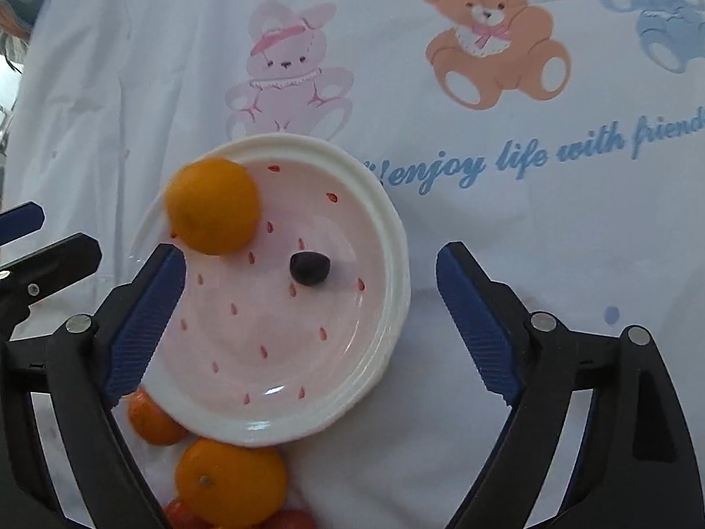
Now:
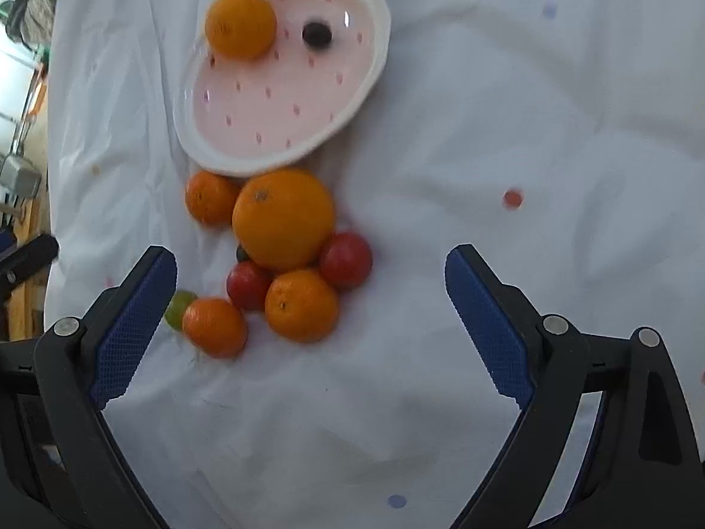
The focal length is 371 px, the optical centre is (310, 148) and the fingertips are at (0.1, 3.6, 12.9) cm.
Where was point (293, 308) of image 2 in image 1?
out of view
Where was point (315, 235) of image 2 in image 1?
[263, 514]
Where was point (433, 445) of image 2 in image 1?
out of view
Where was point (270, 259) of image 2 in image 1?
[211, 518]
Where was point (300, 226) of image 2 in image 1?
[246, 514]
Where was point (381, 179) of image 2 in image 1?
[347, 473]
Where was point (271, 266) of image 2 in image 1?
[211, 522]
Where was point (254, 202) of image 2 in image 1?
[197, 485]
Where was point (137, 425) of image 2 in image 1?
out of view
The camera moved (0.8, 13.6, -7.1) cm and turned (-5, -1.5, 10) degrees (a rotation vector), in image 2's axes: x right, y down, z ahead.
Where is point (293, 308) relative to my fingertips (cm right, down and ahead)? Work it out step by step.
Match in image 1: out of view, so can't triangulate
Estimated depth: about 19.0 cm
Right of the camera: about -1.0 cm
Down from the camera: about 8.7 cm
Offset = (right, down, depth) - fingertips = (-1.0, 8.7, 19.0) - (0.1, 3.6, 12.9) = (-1.1, 5.1, 6.1) cm
Between the fingers? no
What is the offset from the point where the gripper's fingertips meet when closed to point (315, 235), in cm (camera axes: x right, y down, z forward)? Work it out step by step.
Match in image 1: (263, 514)
Lens distortion: too large to triangulate
Estimated depth: about 20.6 cm
Right of the camera = (x - centre x) * depth / focal length = (315 - 310) * 20.6 / 371 = 0.3 cm
Down from the camera = (y - centre y) * depth / focal length = (235 - 148) * 20.6 / 371 = 4.8 cm
Offset = (right, down, depth) - fingertips = (0.3, 4.8, 20.6) - (0.1, 3.6, 12.9) = (0.2, 1.2, 7.7) cm
Between the fingers? no
